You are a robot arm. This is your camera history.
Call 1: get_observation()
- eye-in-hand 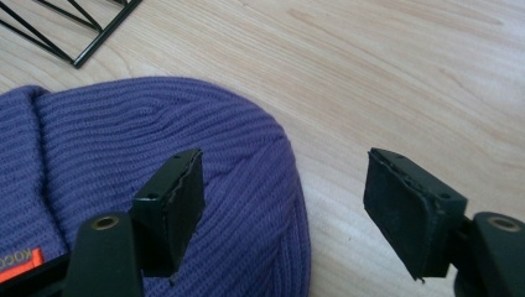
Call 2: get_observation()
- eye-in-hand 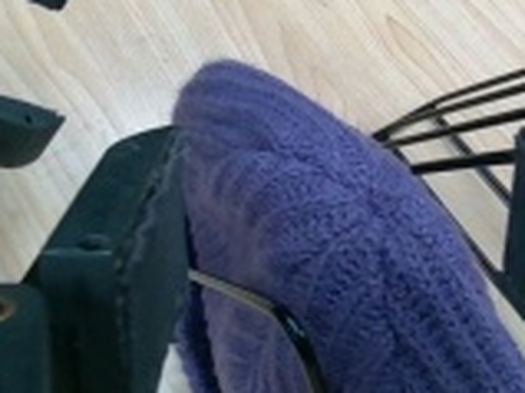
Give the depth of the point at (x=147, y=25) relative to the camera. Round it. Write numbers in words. Thirty-eight centimetres.
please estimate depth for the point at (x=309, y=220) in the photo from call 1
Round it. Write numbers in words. Sixteen centimetres.
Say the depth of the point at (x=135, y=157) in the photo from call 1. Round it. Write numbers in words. Sixteen centimetres.
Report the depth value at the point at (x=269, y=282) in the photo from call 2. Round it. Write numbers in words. Thirteen centimetres.
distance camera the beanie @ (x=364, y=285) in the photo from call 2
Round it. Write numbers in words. Eleven centimetres.
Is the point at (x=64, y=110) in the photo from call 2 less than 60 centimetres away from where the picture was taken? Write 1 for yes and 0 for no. 1
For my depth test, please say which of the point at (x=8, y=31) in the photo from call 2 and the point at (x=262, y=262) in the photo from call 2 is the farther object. The point at (x=8, y=31) in the photo from call 2.
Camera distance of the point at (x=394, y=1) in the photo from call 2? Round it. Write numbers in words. Thirty-nine centimetres.
